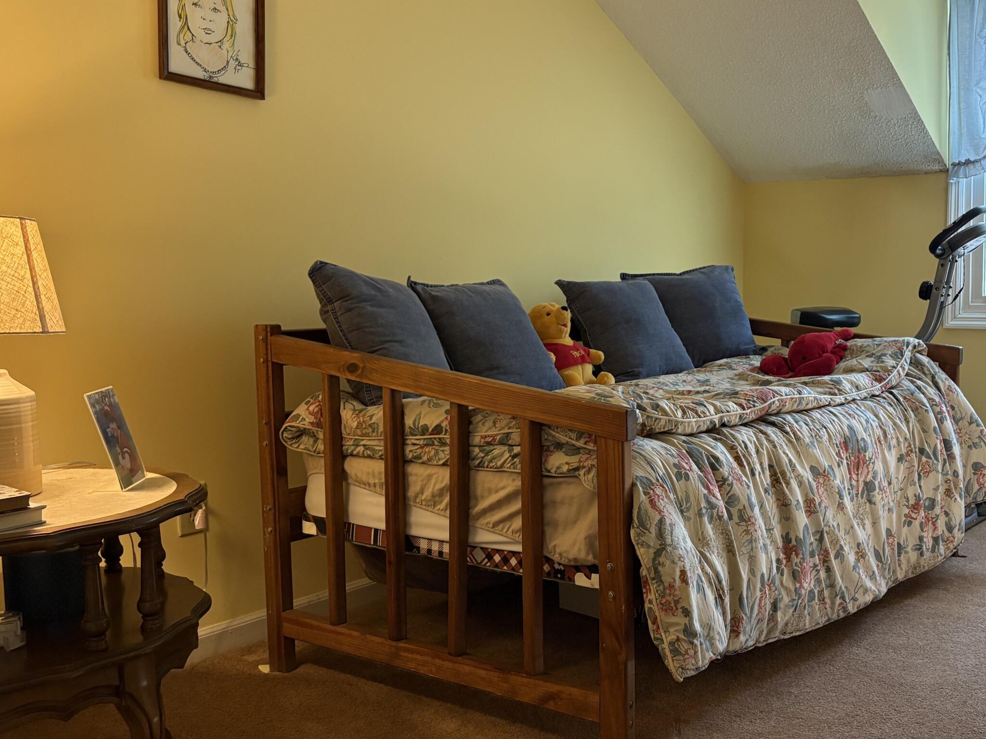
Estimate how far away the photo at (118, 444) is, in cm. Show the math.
Opposite edges: (97, 390), (134, 485)
Actual size ≈ 18.4 cm
Size in pixels = √((134 - 97)² + (485 - 390)²) = 102 px
Focal length ≈ 1080 px
Distance = focal length · actual size / size in pixels = 1080 · 18.4 / 102 = 194.8 cm
